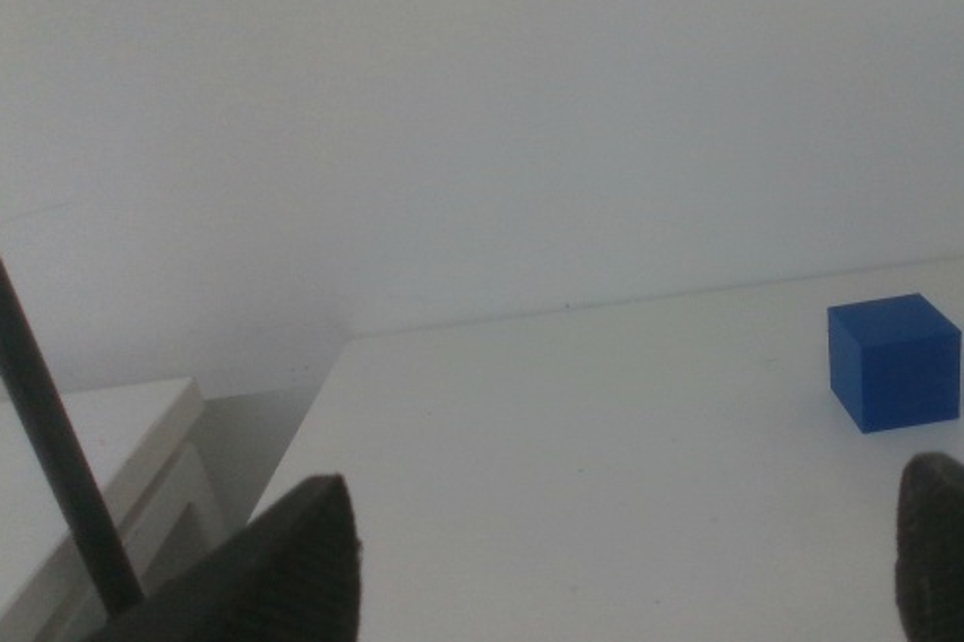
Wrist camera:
Tell me how wide the blue cube is. I need it in mm. A rough figure will do. Just the number. -> 63
What is the Euclidean distance between the thin dark rod at column 6, row 330 and the blue cube at column 892, row 334 (mm)? A rough figure will do. Just the number. -> 386
the depth at the blue cube (mm)? A rough figure will do. Just the number. -> 427
